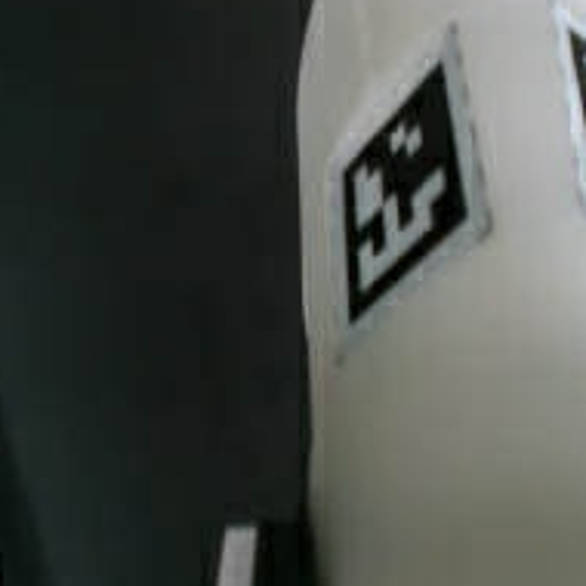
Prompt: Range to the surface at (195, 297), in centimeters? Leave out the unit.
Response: 29

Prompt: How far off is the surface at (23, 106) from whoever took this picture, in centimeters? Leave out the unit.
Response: 27

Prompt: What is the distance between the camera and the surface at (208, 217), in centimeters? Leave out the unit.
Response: 28

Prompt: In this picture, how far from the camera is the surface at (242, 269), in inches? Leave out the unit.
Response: 11

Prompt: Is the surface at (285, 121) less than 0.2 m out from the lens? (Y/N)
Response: N

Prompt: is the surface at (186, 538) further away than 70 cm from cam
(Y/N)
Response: N

